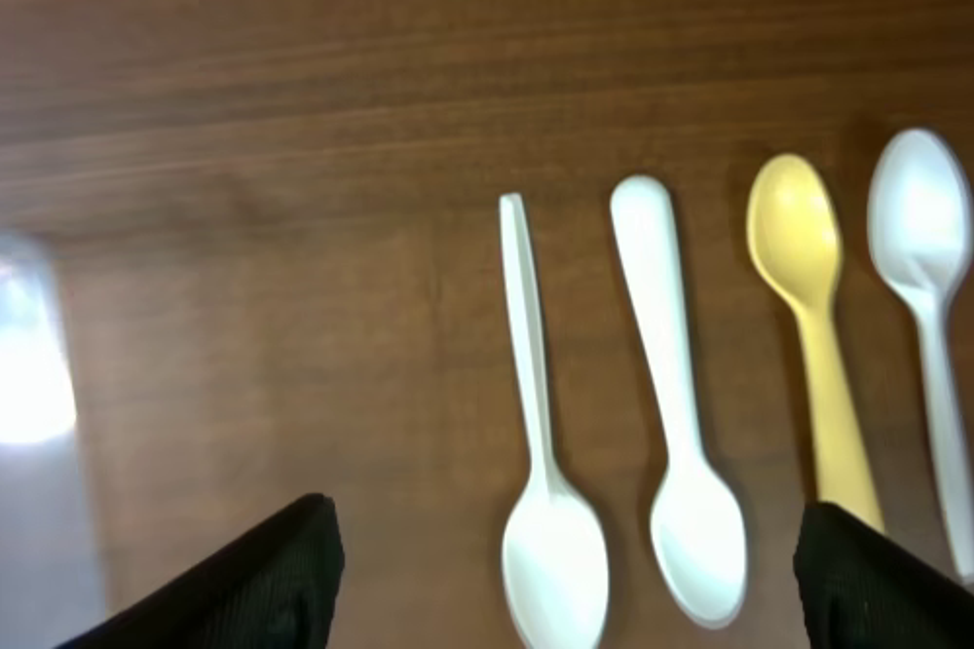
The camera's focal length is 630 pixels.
To grasp the white utensil handle at pixel <643, 221>, the gripper must open about 0.7 in.
The actual length of the white utensil handle at pixel <643, 221> is close to 4.1 in.
